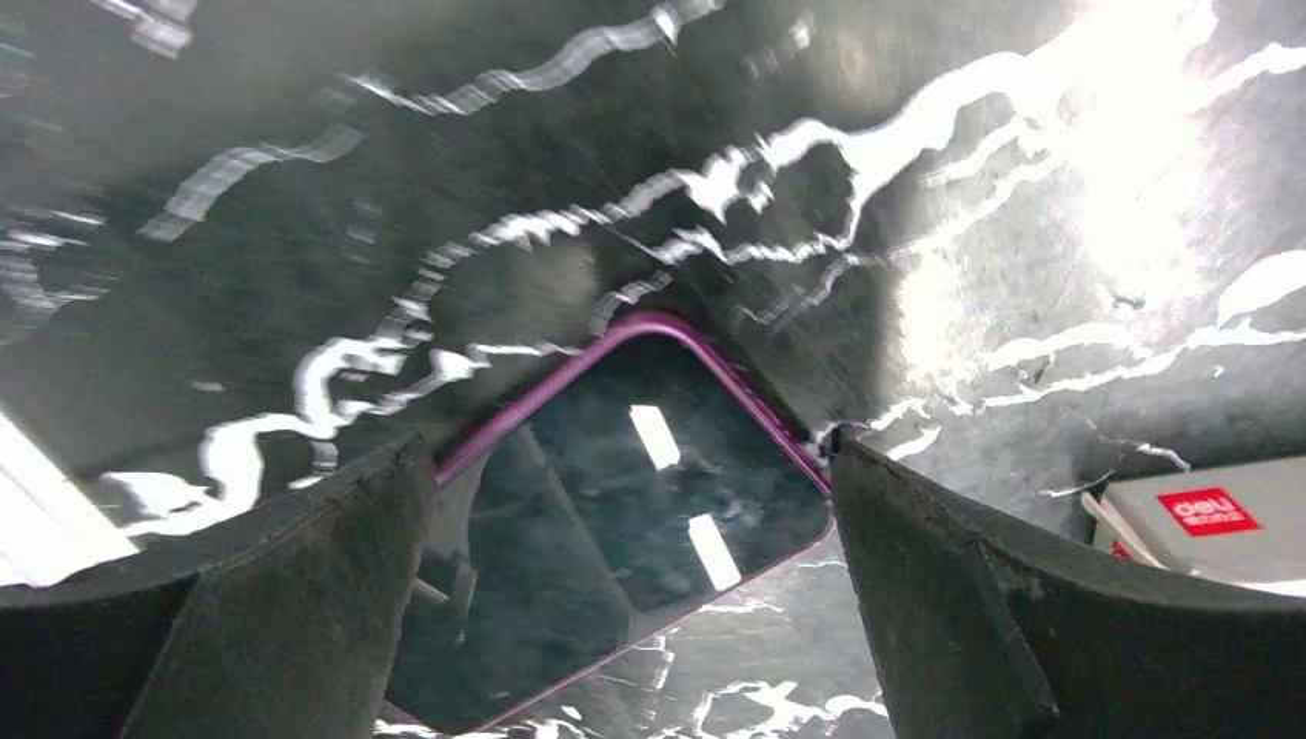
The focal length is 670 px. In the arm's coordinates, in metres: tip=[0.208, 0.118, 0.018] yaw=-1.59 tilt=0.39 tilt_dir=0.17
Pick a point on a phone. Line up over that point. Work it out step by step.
Phone: pixel (632, 491)
Going straight down, the gripper lands at: (632, 440)
Gap right in the picture ≈ -0.001 m
Gap up in the picture ≈ -0.015 m
Picture right, in the arm's axes = (cos(yaw), sin(yaw)) = (cos(-1.59), sin(-1.59)) = (-0.019, -1.000)
Picture up, in the arm's axes = (-sin(yaw), cos(yaw)) = (1.000, -0.019)
Move = gap right × picture right + gap up × picture up = -0.001 × (-0.019, -1.000) + (-0.015) × (1.000, -0.019) = (-0.015, 0.001) m
Goal = tip + move = (0.208, 0.118) + (-0.015, 0.001) = (0.193, 0.119) m
Length of the move = √((-0.015)² + 0.001²) = 0.015 m
Already lined up (within 0.02 m)? 0.015 < 0.02, so yes
